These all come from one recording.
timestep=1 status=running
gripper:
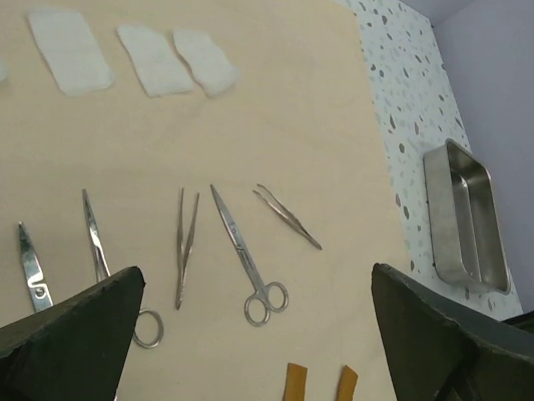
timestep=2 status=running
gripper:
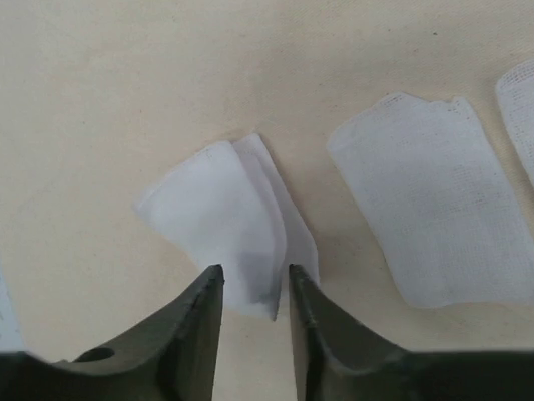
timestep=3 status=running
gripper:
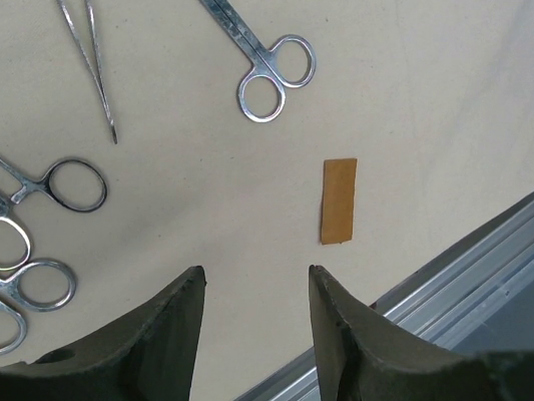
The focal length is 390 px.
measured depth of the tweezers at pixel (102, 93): 7.1 inches.
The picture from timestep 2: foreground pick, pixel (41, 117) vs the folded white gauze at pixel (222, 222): The folded white gauze at pixel (222, 222).
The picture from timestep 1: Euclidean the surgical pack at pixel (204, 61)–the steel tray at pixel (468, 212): 21.0 inches.
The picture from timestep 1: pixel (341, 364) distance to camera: 15.5 inches.
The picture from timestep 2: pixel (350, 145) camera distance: 5.4 inches.
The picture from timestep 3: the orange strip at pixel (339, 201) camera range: 10.0 inches.
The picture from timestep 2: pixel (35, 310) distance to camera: 10.2 inches.
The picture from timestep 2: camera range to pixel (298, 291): 4.8 inches.
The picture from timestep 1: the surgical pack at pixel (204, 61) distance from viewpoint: 15.6 inches.
